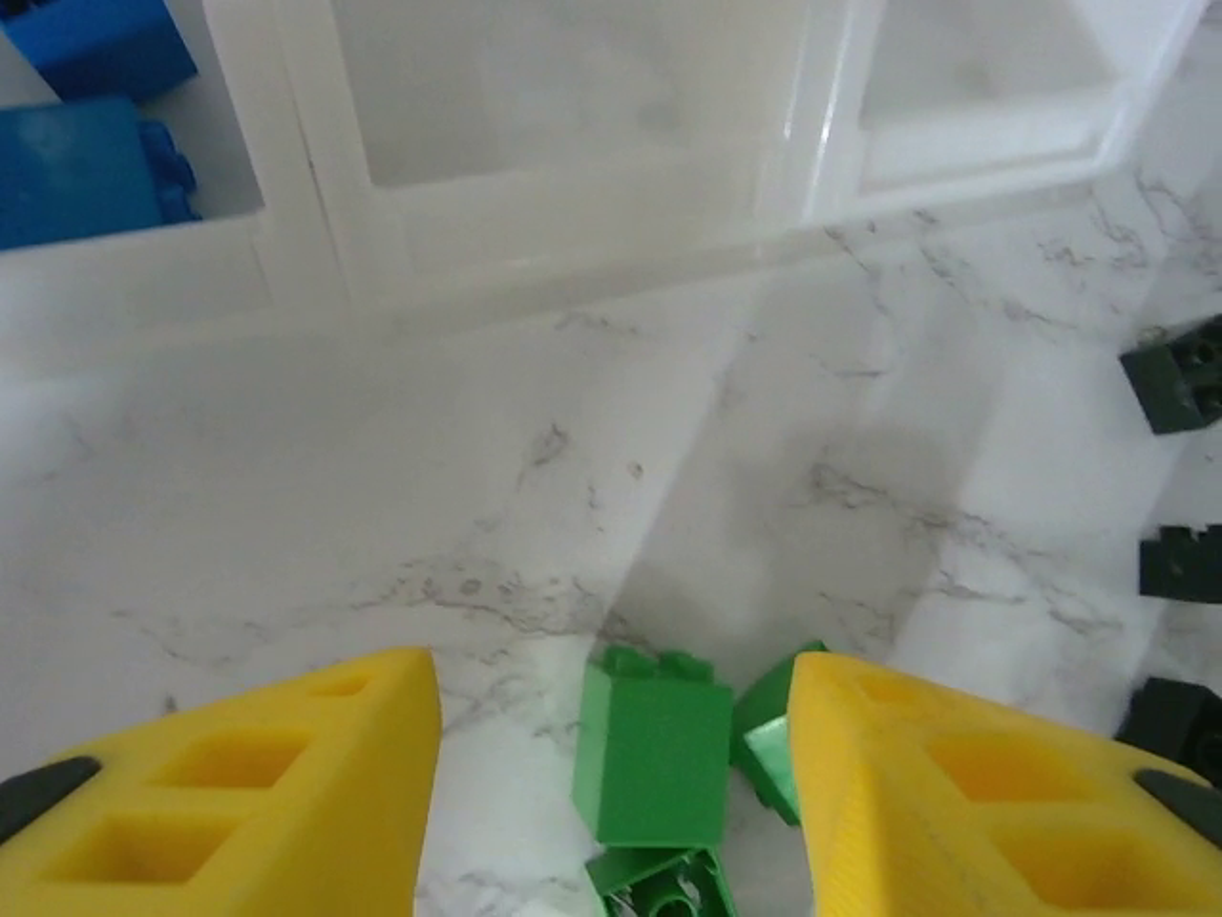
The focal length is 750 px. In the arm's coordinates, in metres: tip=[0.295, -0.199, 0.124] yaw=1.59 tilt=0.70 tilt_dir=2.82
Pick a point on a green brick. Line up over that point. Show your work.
Green brick: pixel (652, 772)
Going straight down, the gripper lands at: (504, 617)
Gap right in the picture: about 0.032 m
Gap up in the picture: about -0.035 m
Picture right, in the arm's axes = (cos(yaw), sin(yaw)) = (cos(1.59), sin(1.59)) = (-0.019, 1.000)
Picture up, in the arm's axes = (-sin(yaw), cos(yaw)) = (-1.000, -0.019)
Move = gap right * picture right + gap up * picture up = 0.032 * (-0.019, 1.000) + (-0.035) * (-1.000, -0.019) = (0.034, 0.033) m
Target = tip + move = (0.295, -0.199) + (0.034, 0.033) = (0.329, -0.166) m
Distance to move = sqrt(0.034^2 + 0.033^2) = 0.047 m
Lined up before the move (within 0.02 m)? 0.047 >= 0.02, so no
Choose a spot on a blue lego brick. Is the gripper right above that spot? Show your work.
Blue lego brick: pixel (90, 48)
Going straight down, the gripper lands at: (504, 617)
Gap right in the picture: about -0.102 m
Gap up in the picture: about 0.130 m
Picture right, in the arm's axes = (cos(yaw), sin(yaw)) = (cos(1.59), sin(1.59)) = (-0.019, 1.000)
Picture up, in the arm's axes = (-sin(yaw), cos(yaw)) = (-1.000, -0.019)
Move = gap right * picture right + gap up * picture up = -0.102 * (-0.019, 1.000) + 0.130 * (-1.000, -0.019) = (-0.128, -0.104) m
Target = tip + move = (0.295, -0.199) + (-0.128, -0.104) = (0.167, -0.303) m
Distance to move = sqrt((-0.128)^2 + (-0.104)^2) = 0.165 m
Lined up (within 0.02 m)? 0.165 >= 0.02, so no
